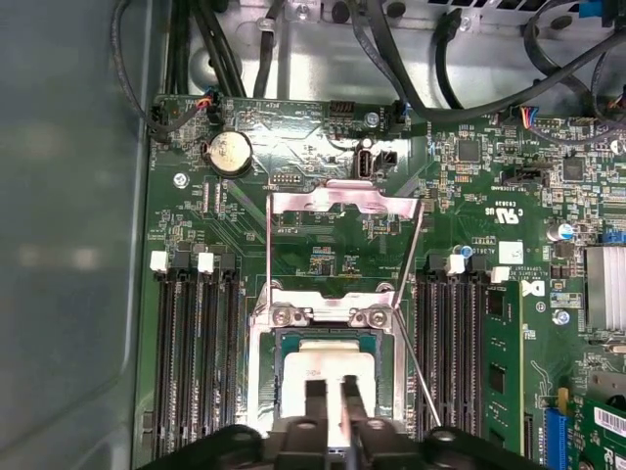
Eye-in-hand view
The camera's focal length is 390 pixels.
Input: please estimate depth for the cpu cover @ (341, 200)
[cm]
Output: 14.8cm
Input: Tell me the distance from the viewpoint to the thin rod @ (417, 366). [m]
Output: 0.189m
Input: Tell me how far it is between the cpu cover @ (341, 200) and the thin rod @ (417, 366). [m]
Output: 0.096m
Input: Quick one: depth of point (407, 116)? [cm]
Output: 20.2cm
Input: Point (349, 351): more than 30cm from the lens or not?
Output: no
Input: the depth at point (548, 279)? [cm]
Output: 20.0cm
